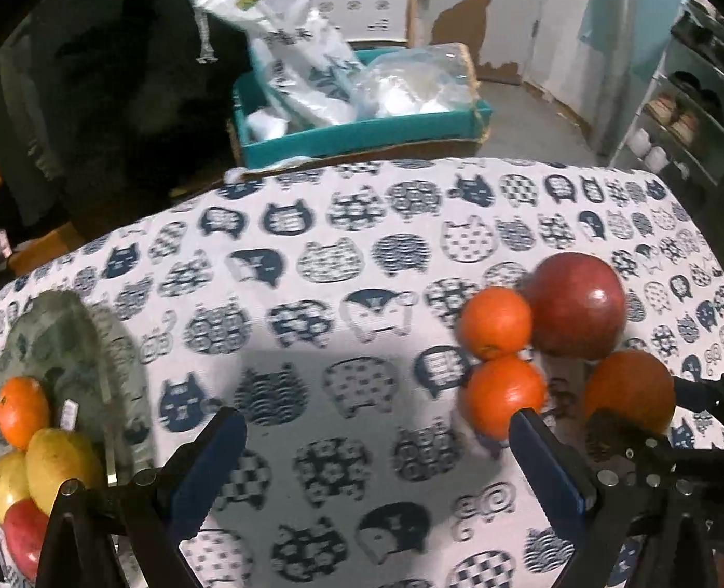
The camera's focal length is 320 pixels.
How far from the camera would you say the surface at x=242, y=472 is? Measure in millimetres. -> 134 millimetres.
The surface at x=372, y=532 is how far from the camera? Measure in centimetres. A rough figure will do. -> 13 centimetres.
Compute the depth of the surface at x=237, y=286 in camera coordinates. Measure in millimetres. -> 187 millimetres.
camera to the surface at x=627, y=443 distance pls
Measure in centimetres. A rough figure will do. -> 10 centimetres.
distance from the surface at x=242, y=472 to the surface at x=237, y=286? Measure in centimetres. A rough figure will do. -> 11 centimetres.
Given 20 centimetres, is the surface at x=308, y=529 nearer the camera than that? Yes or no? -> Yes.
